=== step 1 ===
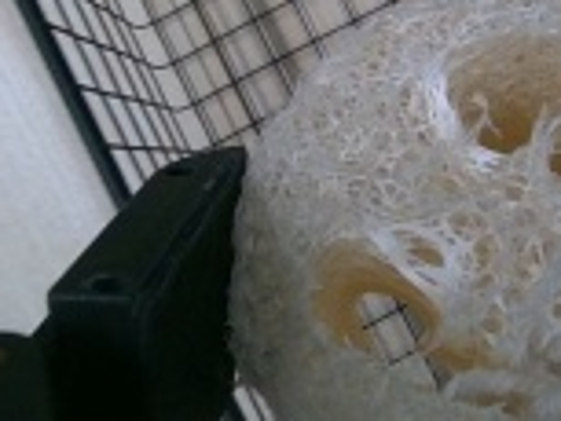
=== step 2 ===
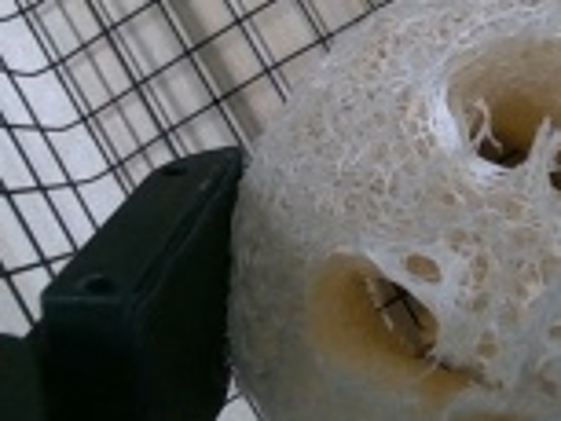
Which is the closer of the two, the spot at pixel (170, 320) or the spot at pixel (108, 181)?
spot at pixel (170, 320)
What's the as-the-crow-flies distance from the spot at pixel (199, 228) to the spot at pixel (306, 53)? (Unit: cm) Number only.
9.3
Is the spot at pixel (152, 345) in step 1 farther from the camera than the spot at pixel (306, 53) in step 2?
no
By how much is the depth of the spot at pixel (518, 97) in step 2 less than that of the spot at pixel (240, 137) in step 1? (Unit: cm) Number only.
15.0
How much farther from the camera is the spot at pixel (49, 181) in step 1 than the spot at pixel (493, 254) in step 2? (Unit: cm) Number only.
16.7
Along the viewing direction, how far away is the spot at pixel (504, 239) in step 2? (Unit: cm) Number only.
7.3
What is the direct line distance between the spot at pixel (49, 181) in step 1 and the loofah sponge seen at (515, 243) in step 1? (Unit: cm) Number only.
18.7
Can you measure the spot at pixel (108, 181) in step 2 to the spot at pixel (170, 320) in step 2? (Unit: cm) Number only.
10.5
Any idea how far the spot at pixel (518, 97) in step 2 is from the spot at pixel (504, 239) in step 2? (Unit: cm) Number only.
1.8
